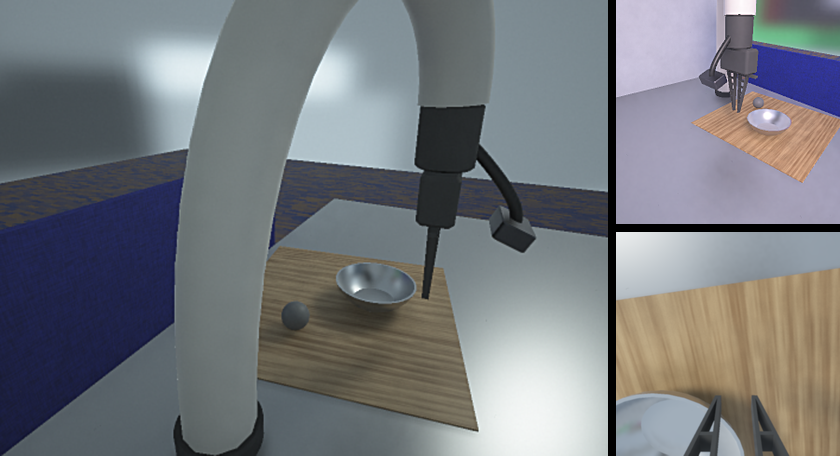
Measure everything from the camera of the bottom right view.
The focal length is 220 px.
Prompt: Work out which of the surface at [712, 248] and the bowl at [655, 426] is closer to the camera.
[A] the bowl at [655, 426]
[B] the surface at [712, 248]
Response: [B] the surface at [712, 248]

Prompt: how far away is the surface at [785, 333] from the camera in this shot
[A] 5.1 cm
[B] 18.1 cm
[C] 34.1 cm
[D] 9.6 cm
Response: [B] 18.1 cm

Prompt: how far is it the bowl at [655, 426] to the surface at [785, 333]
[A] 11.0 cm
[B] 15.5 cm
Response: [B] 15.5 cm

